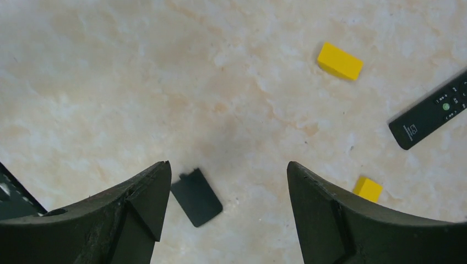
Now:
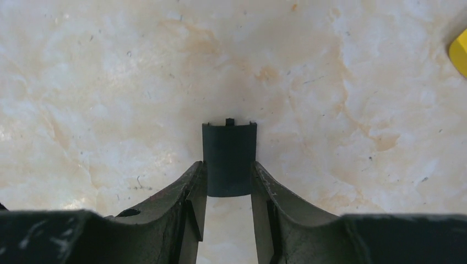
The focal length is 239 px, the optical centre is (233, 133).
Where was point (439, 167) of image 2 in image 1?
[357, 136]
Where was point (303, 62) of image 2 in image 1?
[238, 95]
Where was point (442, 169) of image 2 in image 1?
[360, 138]
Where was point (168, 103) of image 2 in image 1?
[165, 139]
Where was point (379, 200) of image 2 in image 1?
[327, 171]
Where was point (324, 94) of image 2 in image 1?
[258, 110]
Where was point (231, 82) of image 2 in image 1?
[199, 118]
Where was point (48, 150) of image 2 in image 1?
[96, 188]
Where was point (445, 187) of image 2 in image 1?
[370, 150]
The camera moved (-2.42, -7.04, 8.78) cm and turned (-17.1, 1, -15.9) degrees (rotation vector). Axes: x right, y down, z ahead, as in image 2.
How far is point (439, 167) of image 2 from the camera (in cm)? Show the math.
In image 1: (357, 136)
Lens distortion: small
With the camera's turn undone = (357, 136) rotated by (17.1, -1, 15.9) degrees = (358, 99)
Disparity in x = 358 − 439 = -81 px
Pixels from centre = 358 − 233 = 125 px
Depth = (focal length × move right − pixels from centre × move ahead) ÷ disparity = (239 × (-2.42) − 125 × 8.78) ÷ (-81) = (-578.38 − 1097.5) ÷ (-81) = -1675.88 ÷ (-81) = 20.7 cm
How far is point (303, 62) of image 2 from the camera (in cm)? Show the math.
In image 1: (238, 95)
Lens distortion: small
With the camera's turn undone = (238, 95) rotated by (17.1, -1, 15.9) degrees = (256, 19)
Disparity in x = 256 − 303 = -47 px
Pixels from centre = 256 − 233 = 23 px
Depth = (focal length × move right − pixels from centre × move ahead) ÷ disparity = (239 × (-2.42) − 23 × 8.78) ÷ (-47) = (-578.38 − 201.94) ÷ (-47) = -780.32 ÷ (-47) = 16.6 cm
